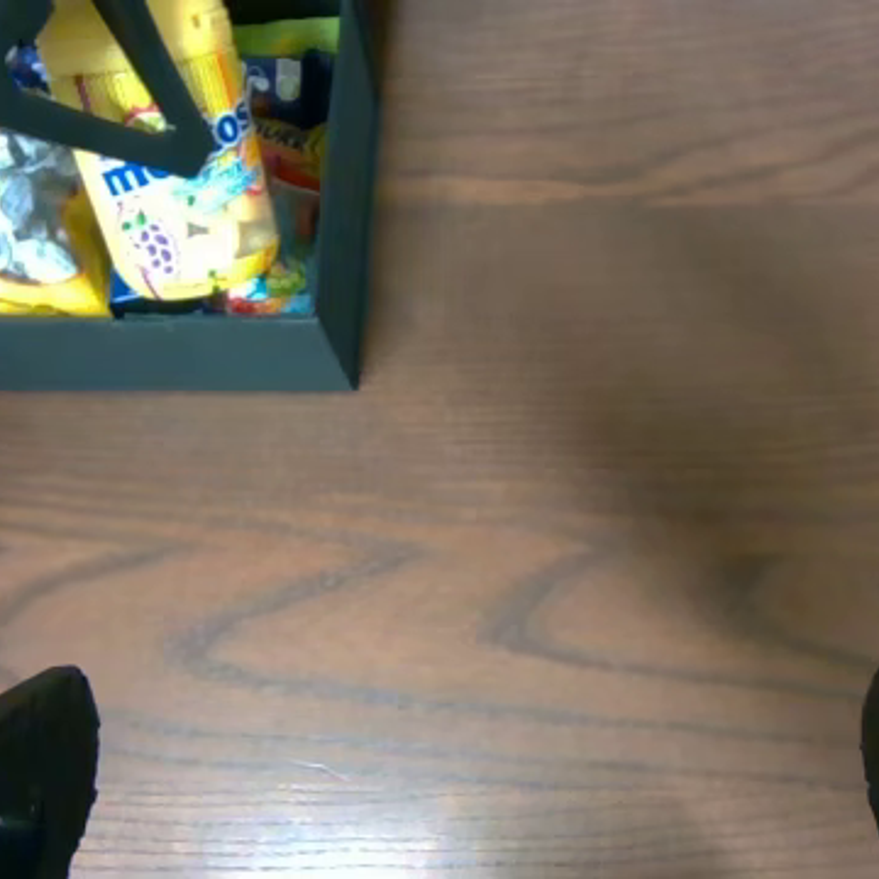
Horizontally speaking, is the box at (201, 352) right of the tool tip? Nope
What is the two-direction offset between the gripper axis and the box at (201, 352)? 116 mm to the left, 37 mm down
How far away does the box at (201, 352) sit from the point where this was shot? 340 mm
